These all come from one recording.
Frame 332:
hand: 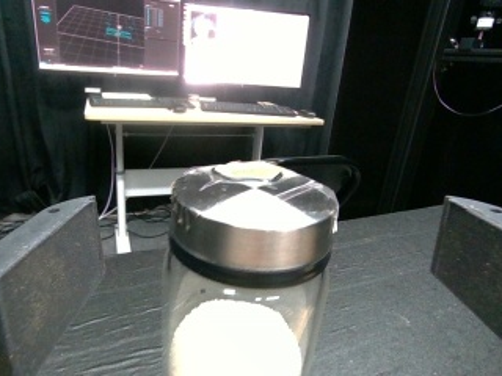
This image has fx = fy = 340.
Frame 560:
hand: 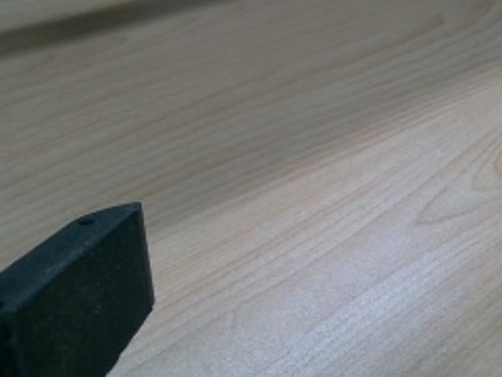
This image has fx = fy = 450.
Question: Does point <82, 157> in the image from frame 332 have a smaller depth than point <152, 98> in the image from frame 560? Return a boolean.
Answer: false

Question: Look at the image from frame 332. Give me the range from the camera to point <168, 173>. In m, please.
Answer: ~1.6 m

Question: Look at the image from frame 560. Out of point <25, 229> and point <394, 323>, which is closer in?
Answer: point <394, 323>

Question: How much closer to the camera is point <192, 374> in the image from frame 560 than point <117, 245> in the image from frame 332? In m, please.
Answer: 1.5 m

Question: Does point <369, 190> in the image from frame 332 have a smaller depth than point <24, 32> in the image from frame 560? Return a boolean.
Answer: false

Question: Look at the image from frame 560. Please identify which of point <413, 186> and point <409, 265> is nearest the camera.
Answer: point <409, 265>

